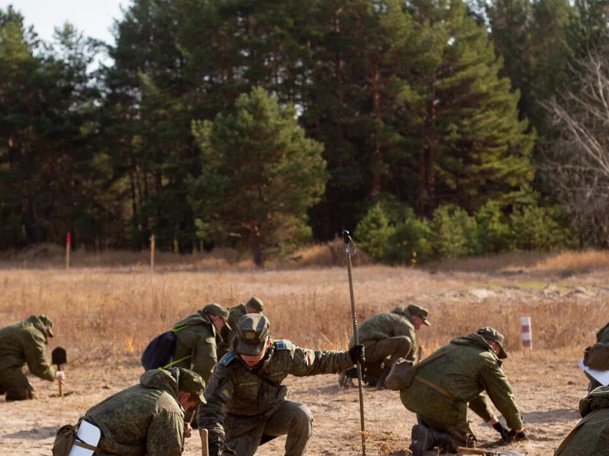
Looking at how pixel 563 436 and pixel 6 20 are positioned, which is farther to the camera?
pixel 6 20

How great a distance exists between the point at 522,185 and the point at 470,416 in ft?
127

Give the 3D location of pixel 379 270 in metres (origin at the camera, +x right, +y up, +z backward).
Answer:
(2.62, -1.49, -38.12)

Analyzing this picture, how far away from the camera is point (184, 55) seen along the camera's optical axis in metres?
51.8

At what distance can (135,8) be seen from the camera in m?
62.4

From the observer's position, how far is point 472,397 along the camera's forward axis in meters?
10.1

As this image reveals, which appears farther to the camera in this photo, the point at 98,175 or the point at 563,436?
the point at 98,175

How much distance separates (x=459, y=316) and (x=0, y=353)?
29.7ft

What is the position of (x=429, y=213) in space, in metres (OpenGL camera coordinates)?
(6.11, 0.70, -52.95)

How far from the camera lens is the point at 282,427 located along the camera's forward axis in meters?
8.50

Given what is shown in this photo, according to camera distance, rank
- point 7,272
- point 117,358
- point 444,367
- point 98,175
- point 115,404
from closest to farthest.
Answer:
point 115,404, point 444,367, point 117,358, point 7,272, point 98,175

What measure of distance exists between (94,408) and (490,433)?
16.0 ft

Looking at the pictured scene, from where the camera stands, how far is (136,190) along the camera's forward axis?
6760cm

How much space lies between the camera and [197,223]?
43.9 metres

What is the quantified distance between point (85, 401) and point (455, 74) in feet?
126

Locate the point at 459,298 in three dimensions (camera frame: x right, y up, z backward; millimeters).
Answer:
(3666, -1689, -25674)

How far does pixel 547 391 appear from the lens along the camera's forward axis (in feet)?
45.3

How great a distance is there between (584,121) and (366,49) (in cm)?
1019

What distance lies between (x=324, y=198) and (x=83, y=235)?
1343 cm

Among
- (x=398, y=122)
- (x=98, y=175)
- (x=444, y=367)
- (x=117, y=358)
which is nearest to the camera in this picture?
(x=444, y=367)

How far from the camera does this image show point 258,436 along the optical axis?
28.1 ft

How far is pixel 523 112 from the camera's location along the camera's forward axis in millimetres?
60802

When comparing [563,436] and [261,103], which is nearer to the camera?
[563,436]
